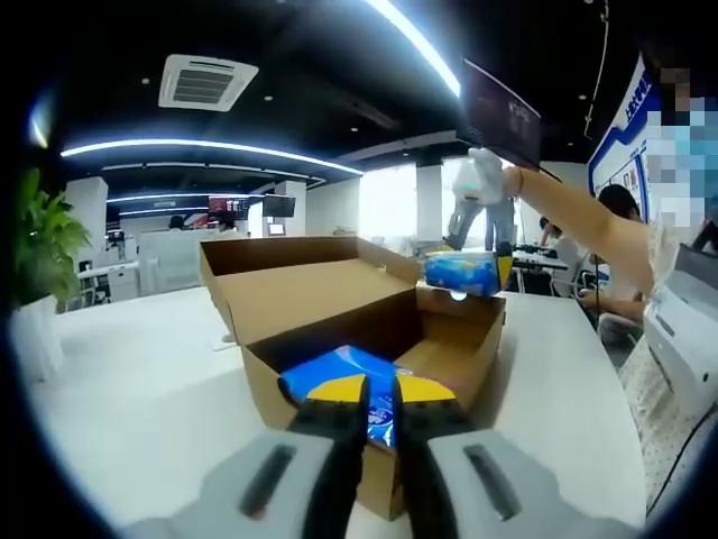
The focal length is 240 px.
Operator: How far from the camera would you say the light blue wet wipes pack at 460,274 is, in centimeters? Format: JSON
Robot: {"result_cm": 31.3}
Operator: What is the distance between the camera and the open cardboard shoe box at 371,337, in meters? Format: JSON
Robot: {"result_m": 0.302}
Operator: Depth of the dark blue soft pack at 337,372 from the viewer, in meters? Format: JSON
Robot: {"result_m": 0.195}
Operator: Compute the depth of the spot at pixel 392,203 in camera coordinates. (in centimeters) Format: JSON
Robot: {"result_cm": 501.5}
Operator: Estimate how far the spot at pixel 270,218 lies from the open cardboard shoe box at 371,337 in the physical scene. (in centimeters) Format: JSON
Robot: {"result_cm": 372.5}
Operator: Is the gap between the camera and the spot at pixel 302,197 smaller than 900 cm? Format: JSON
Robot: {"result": true}
